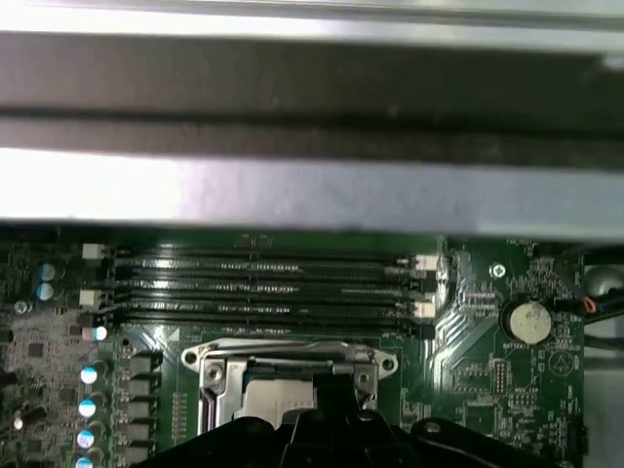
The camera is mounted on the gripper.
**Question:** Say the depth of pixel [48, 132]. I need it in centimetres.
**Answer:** Pixel [48, 132] sits about 3.7 cm away.

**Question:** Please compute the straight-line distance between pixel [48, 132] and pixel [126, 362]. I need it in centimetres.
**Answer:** That's roughly 17.3 cm.

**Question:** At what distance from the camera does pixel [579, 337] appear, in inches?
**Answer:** The depth is 7.4 in.

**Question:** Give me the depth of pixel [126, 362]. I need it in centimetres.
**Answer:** The depth is 18.3 cm.

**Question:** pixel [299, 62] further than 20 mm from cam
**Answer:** Yep

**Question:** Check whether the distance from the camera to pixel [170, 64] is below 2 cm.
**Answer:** Nope

